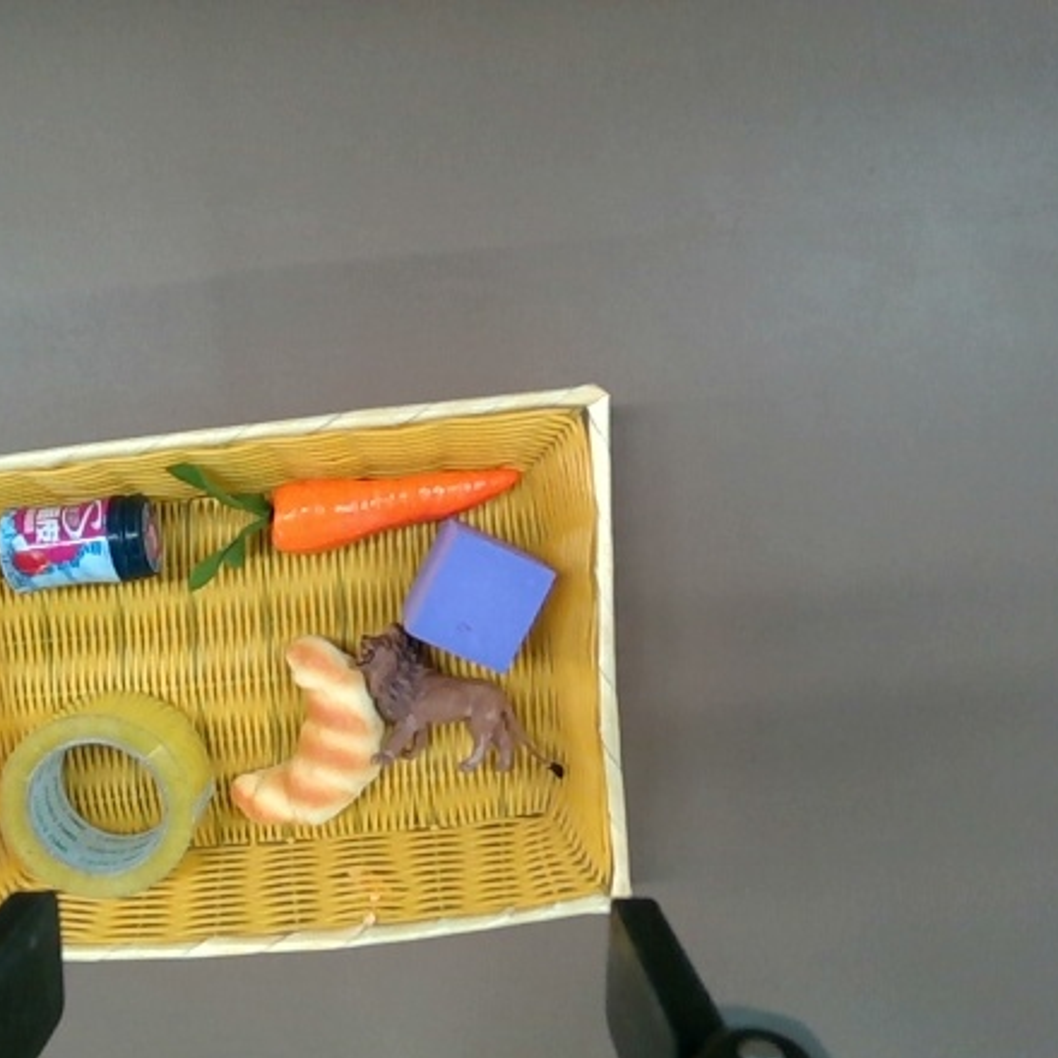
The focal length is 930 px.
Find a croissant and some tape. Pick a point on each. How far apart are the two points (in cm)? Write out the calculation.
Croissant: pixel (333, 768), depth ≈ 53.2 cm
Tape: pixel (80, 859), depth ≈ 53.9 cm
Difference across the image ≈ 15.7 cm
Depth difference = 53.9 - 53.2 = 0.7 cm
Distance = sqrt(difference across the image^2 + depth difference^2) = sqrt(15.7^2 + 0.7^2) = 15.7 cm
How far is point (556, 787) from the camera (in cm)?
55.5
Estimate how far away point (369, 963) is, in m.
0.58
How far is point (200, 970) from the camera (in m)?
0.59
